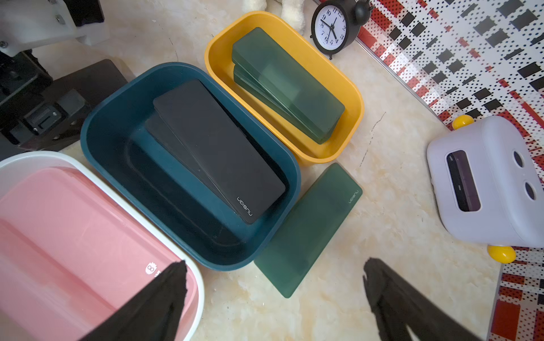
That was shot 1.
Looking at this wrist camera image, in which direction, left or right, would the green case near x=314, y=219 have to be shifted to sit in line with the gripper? left
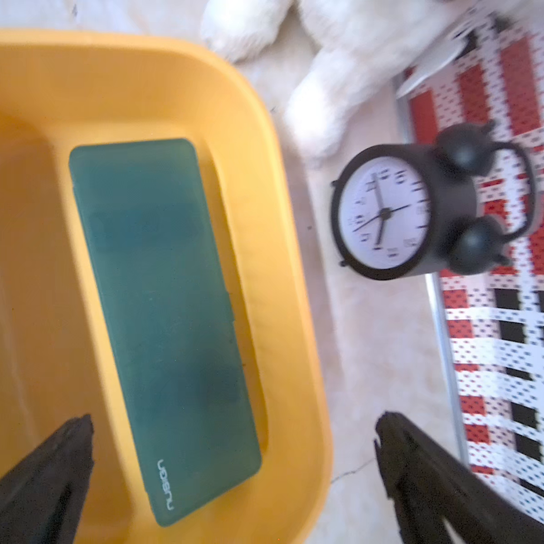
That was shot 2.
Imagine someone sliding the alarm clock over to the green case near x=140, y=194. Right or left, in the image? left
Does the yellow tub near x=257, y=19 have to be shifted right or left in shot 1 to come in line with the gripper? right
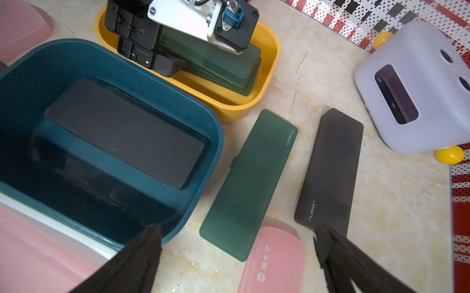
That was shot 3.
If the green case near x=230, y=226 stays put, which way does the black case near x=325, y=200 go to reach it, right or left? left
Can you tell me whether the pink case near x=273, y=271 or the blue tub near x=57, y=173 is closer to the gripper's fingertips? pink case
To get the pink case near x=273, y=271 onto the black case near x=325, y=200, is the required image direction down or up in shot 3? up
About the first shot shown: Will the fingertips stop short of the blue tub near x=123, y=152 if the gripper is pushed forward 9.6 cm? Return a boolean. true
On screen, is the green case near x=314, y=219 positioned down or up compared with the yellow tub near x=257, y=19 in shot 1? down
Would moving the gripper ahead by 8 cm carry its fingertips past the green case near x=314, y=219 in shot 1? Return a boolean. false
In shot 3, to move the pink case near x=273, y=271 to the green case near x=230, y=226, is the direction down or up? up
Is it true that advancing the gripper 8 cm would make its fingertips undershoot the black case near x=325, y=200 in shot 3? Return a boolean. true
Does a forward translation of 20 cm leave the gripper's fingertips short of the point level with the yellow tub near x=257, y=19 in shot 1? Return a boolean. true
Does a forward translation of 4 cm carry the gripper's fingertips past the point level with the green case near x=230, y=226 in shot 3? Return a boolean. false
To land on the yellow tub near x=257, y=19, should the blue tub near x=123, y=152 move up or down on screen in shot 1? up
